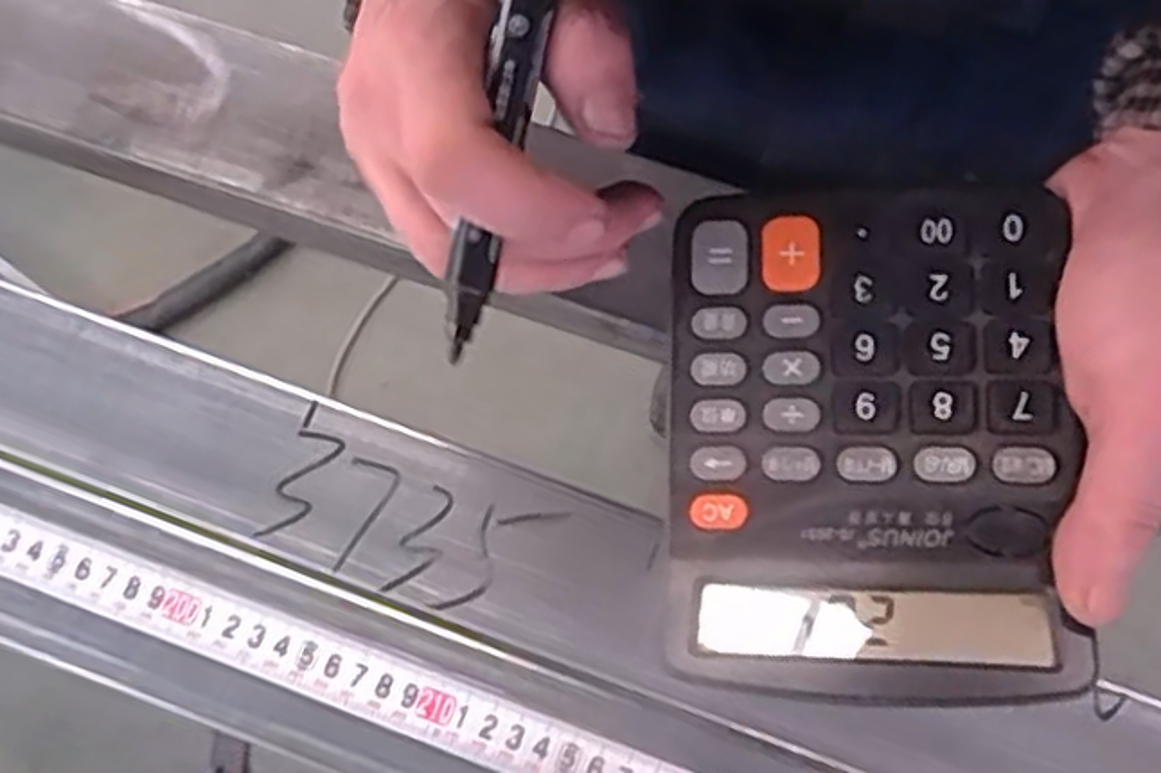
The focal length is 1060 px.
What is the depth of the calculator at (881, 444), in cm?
30.3
